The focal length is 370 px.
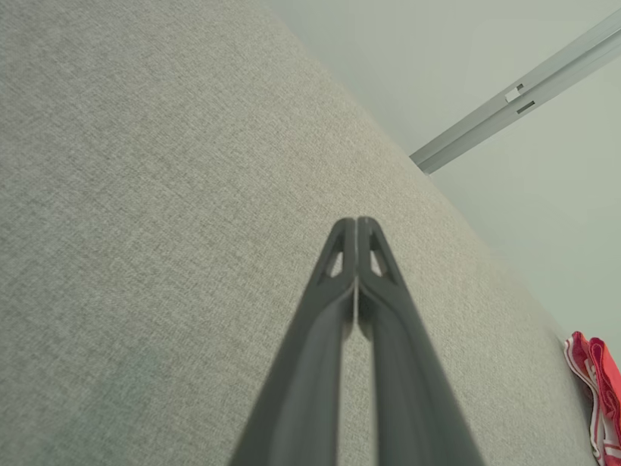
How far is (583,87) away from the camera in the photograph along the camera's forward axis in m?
0.620

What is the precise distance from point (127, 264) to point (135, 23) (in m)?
0.159

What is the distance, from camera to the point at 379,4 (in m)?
0.613

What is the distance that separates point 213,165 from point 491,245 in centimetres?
86.1

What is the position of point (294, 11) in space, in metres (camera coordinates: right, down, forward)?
(-0.029, -0.406, 0.655)

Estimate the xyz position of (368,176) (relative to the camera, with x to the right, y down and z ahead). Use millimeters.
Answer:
(52, -51, 328)

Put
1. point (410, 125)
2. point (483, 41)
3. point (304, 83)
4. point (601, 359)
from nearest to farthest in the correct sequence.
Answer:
point (304, 83), point (601, 359), point (483, 41), point (410, 125)

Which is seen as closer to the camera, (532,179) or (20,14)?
(20,14)

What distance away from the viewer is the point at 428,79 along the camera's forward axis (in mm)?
676

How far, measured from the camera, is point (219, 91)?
0.809ft

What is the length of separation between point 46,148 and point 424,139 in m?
0.714

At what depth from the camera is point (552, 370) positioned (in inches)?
16.49

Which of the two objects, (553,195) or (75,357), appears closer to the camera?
(75,357)

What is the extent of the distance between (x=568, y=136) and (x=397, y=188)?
1.834ft

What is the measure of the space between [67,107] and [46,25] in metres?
0.052

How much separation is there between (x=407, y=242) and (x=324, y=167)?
100mm

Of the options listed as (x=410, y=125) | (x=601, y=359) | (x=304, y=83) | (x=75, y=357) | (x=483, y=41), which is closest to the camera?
(x=75, y=357)

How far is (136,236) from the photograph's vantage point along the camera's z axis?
17.1 centimetres

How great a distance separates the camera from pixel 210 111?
0.766 feet

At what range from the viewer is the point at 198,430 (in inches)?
6.16

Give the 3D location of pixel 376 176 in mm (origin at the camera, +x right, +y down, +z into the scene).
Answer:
(61, -53, 339)

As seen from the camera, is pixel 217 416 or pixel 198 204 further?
pixel 198 204

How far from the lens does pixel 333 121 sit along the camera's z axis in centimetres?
33.6
